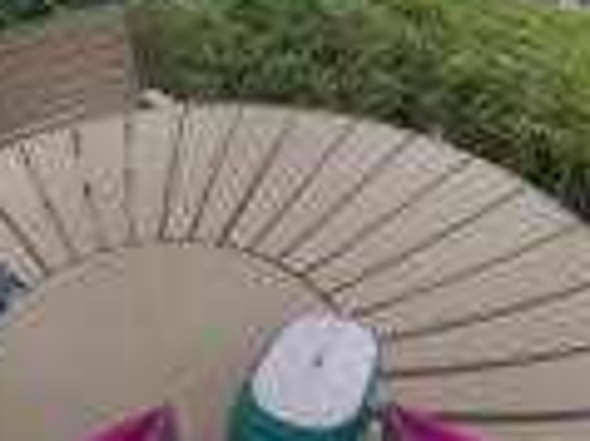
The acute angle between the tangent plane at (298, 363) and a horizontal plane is 9°.
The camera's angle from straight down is 54°.
